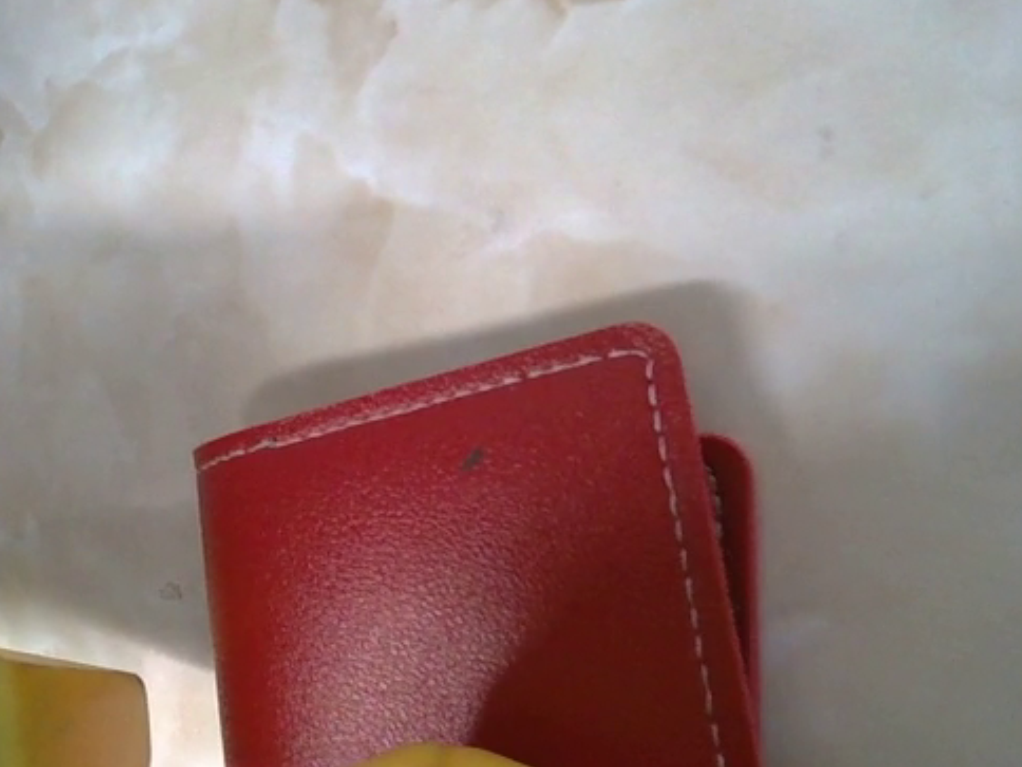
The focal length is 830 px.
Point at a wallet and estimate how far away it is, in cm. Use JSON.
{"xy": [495, 556], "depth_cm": 8.9}
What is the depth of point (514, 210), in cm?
10.9
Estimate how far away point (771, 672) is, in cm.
9.2
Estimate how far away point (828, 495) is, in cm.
8.9
